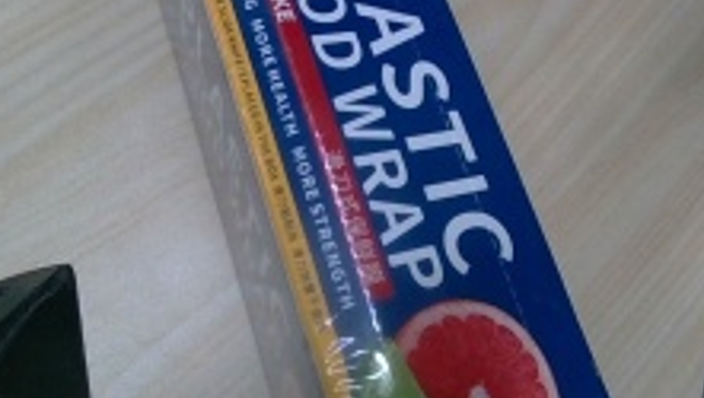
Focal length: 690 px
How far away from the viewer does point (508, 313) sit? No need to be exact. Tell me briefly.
Somewhere near 5 inches.

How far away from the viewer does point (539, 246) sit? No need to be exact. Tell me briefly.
Somewhere near 5 inches.

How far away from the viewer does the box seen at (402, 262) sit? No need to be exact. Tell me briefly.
Somewhere near 5 inches.

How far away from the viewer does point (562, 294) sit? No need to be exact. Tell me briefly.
Somewhere near 5 inches.

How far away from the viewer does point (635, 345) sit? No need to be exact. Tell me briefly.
Somewhere near 7 inches.

